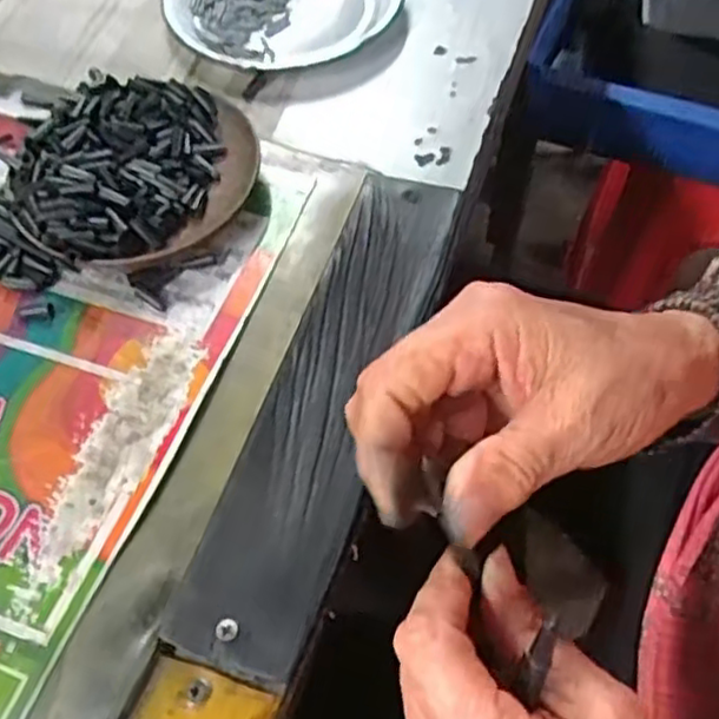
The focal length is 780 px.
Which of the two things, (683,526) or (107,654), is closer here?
(107,654)

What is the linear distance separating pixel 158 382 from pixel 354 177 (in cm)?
14.3

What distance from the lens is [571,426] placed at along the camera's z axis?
0.755 ft

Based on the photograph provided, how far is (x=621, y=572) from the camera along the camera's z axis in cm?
55.2

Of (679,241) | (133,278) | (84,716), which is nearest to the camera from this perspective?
(84,716)

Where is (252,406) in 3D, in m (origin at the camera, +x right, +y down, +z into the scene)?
(-0.044, 0.019, 0.320)

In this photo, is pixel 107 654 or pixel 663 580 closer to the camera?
pixel 107 654

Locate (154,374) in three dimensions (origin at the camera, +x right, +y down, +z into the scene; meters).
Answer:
(-0.087, 0.006, 0.331)

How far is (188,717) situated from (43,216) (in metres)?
0.22

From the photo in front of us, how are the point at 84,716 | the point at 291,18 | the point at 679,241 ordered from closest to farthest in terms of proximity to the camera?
1. the point at 84,716
2. the point at 291,18
3. the point at 679,241

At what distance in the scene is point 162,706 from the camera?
0.26 m

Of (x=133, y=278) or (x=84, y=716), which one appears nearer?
(x=84, y=716)

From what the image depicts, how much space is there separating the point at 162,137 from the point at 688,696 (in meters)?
0.36

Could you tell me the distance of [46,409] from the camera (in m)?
0.33

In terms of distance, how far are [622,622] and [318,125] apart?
0.40 meters

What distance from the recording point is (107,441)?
12.39 inches

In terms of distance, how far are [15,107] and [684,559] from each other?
1.395 ft

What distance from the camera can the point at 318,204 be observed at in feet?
1.25

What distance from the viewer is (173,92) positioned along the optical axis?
40.0 centimetres

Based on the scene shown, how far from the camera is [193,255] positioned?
36.1 centimetres

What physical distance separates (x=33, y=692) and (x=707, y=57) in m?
0.64

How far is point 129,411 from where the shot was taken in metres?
0.32

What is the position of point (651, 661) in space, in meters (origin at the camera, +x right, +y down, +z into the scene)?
(0.138, 0.143, 0.366)
